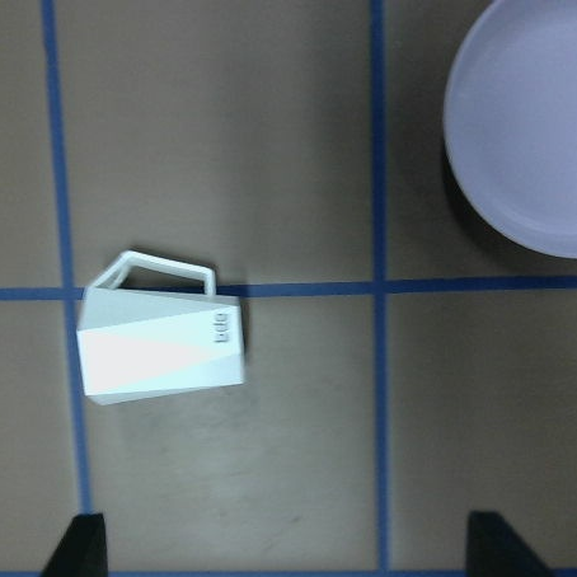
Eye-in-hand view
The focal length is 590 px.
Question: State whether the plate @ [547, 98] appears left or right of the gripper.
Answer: Right.

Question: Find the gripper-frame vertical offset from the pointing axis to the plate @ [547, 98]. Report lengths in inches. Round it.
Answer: Up 7 inches.

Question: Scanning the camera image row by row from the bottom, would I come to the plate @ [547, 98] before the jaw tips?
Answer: No.

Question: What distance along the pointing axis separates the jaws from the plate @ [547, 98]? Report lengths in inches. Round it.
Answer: 11 inches.

